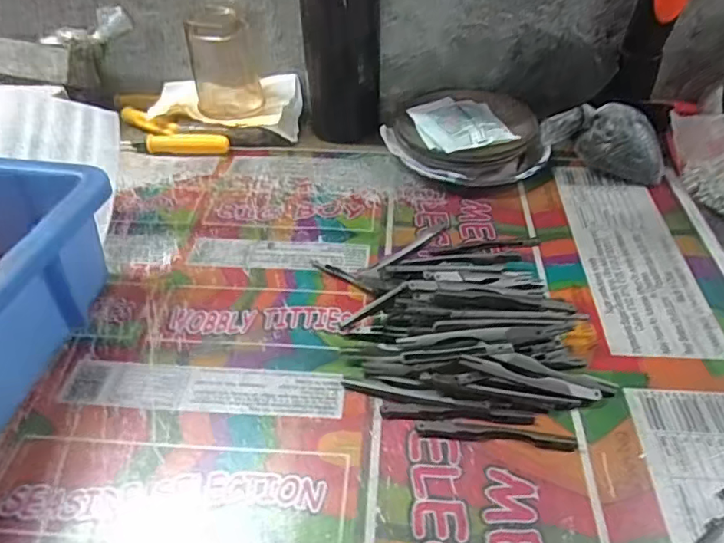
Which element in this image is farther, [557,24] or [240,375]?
[557,24]

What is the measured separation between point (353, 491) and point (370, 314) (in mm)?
106

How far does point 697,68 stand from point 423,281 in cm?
37.1

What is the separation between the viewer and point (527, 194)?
0.45 meters

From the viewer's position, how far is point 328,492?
0.870ft

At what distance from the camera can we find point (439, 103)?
0.49 meters

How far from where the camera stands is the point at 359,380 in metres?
0.31

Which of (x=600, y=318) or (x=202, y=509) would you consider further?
(x=600, y=318)

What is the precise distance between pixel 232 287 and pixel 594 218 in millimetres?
270

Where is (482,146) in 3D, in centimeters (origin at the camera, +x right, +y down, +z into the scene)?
(9.7, -10.0, 45.0)

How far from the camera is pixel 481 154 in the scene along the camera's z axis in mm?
453

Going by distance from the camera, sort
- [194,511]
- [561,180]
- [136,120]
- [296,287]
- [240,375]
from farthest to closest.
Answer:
[136,120], [561,180], [296,287], [240,375], [194,511]

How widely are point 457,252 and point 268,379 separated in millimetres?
159

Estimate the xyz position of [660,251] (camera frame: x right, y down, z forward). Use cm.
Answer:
(20.9, -1.4, 39.1)

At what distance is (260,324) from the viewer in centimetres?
34.7

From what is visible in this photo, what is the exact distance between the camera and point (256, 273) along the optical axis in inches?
15.03

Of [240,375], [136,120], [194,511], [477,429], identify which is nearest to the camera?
[194,511]

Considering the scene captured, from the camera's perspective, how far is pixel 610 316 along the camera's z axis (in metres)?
0.35

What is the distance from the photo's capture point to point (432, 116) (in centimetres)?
48.2

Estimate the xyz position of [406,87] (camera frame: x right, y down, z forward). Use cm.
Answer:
(4.4, -17.9, 54.7)

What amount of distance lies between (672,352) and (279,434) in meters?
0.23

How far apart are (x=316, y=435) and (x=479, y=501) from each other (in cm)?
8.6

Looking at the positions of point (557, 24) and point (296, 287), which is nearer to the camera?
point (296, 287)
